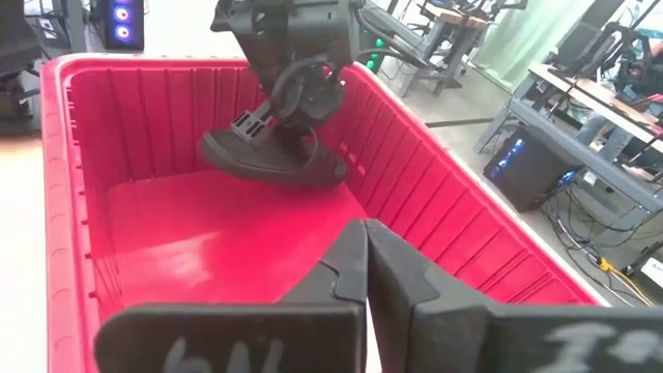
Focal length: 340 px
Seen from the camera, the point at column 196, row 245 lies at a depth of 19.1 inches.
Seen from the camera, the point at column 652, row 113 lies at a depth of 104.2 inches.
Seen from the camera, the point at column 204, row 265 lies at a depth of 18.4 inches.
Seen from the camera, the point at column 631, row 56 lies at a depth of 105.8 inches.
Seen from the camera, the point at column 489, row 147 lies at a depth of 123.4 inches.
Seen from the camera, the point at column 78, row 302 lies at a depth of 8.3 inches.
